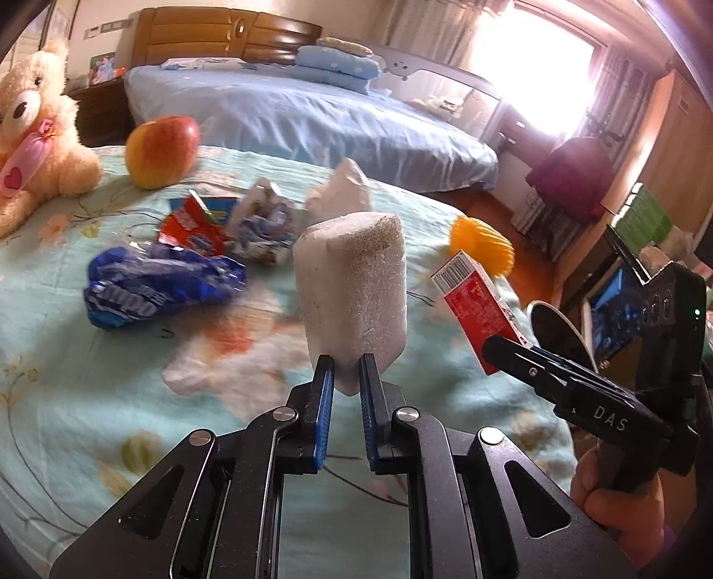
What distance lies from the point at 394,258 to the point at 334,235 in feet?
0.105

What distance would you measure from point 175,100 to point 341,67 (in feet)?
4.264

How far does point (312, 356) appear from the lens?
0.126 meters

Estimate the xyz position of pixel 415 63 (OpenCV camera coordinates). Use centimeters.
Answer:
(56.1, -177.0, 152.4)

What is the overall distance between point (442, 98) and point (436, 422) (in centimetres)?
217.1

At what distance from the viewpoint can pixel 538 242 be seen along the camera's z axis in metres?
1.955

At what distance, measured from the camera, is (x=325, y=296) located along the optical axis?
102mm

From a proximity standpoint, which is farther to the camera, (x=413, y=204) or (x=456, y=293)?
(x=413, y=204)

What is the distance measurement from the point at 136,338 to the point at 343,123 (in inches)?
22.23

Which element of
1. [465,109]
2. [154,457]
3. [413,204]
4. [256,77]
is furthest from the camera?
[465,109]

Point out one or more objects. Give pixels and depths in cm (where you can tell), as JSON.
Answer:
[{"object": "floral bedspread", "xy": [89, 379]}, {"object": "blue wrapper", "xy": [156, 285], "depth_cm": 12.6}, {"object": "white foam block", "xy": [352, 285], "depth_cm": 10.1}, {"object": "white tissue", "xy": [343, 187], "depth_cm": 22.8}, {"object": "red wrapper", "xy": [192, 227], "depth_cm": 17.5}, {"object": "carton", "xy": [477, 307], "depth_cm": 16.7}]

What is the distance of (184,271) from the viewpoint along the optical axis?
0.135 metres

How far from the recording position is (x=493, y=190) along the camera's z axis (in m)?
2.237

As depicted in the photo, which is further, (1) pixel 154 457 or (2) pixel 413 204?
(2) pixel 413 204

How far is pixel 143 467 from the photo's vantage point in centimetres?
9.0

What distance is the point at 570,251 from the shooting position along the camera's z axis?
5.204ft

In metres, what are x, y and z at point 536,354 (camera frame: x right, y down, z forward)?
(0.111, 0.035, 0.127)

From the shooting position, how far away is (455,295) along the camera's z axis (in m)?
0.179
